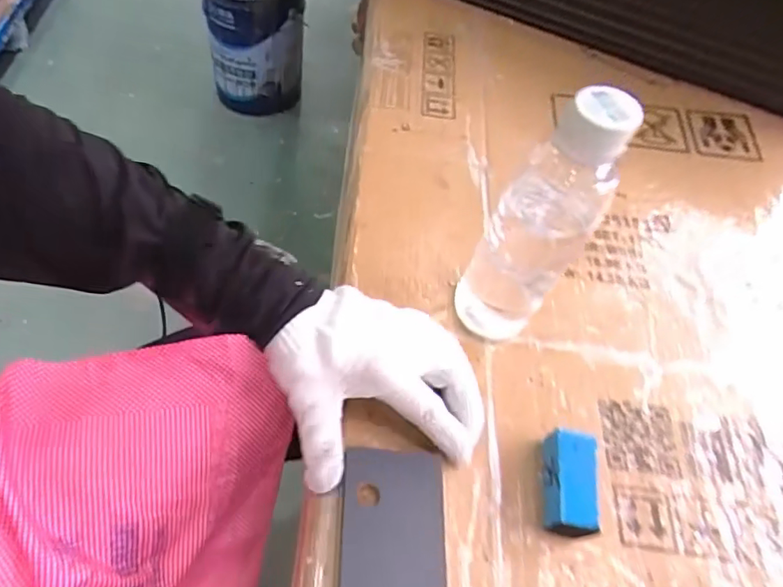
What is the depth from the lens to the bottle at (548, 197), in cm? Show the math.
Edges: (623, 90), (473, 334)
Real span across the line of sight ≈ 17.6 cm
Span in the image = √((623 − 473)² + (334 − 90)²) = 286 px
Focal length ≈ 550 px
Depth = focal length × real span / span in the image = 550 × 17.6 / 286 = 33.8 cm
